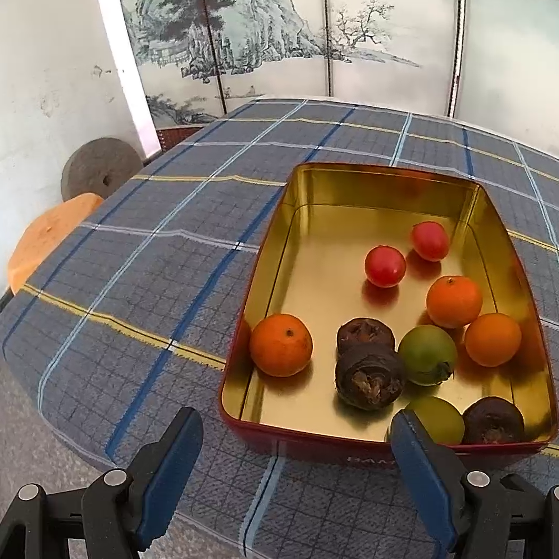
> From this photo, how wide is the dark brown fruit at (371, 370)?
38mm
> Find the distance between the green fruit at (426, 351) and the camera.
171mm
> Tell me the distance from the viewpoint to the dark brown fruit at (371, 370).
163mm
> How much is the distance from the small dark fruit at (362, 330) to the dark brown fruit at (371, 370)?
35mm
